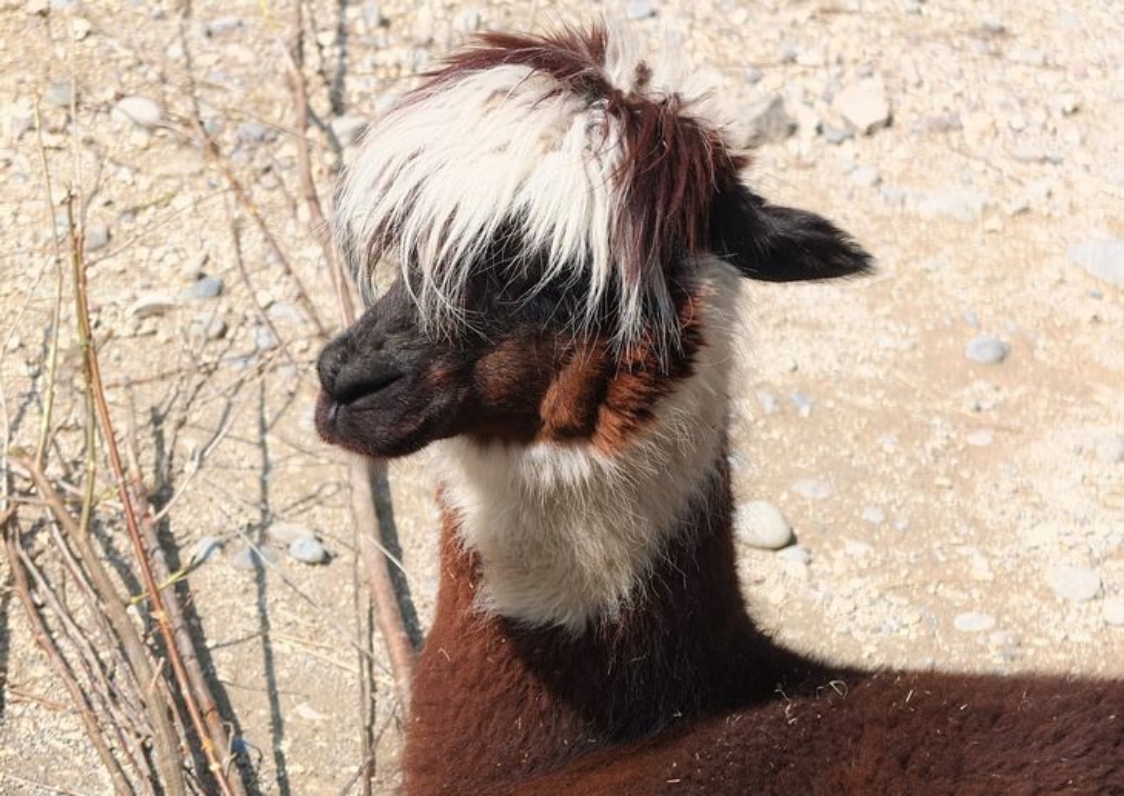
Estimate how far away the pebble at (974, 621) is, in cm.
502.7
